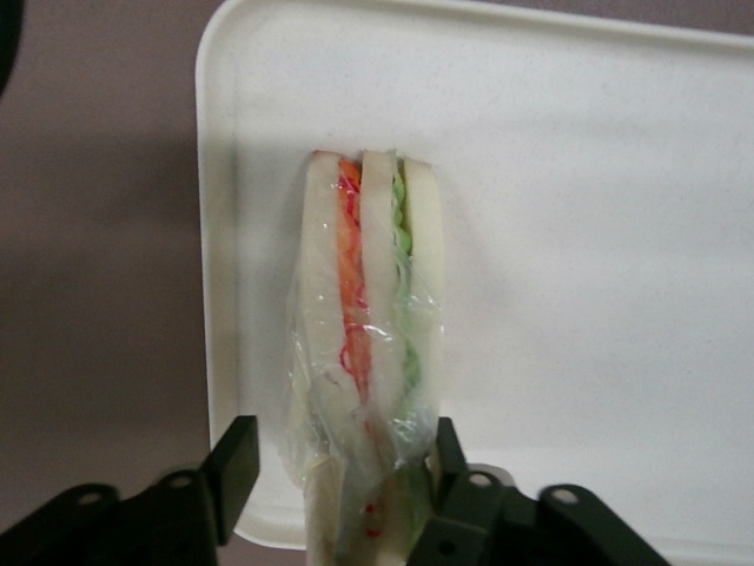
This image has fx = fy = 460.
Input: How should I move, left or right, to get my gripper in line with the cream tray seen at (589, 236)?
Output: Looks like right.
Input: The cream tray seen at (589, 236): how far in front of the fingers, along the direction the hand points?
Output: It's 4cm.
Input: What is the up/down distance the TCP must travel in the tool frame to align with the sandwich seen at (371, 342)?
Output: Estimate: 4cm up.
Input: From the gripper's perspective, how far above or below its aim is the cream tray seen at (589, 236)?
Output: You need 7cm up.
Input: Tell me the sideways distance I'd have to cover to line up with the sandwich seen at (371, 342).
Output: I'd say 1cm to the right.
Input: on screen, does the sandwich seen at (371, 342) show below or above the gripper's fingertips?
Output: In the image, the sandwich seen at (371, 342) is above the gripper's fingertips.
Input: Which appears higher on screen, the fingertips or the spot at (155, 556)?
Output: The fingertips are higher in the picture.
